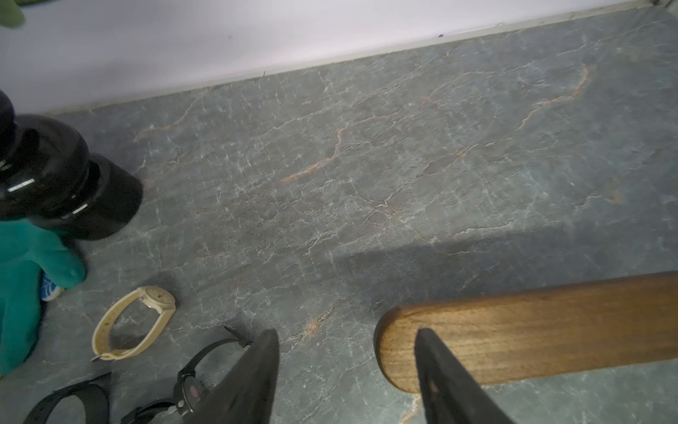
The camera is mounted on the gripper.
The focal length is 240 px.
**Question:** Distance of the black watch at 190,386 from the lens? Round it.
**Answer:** ~21 centimeters

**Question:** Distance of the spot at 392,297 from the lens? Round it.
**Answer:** ~25 centimeters

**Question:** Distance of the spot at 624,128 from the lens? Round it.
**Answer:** ~32 centimeters

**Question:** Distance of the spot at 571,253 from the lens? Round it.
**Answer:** ~26 centimeters

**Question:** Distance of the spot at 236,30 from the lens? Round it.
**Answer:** ~36 centimeters

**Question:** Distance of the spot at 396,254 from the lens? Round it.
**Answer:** ~27 centimeters

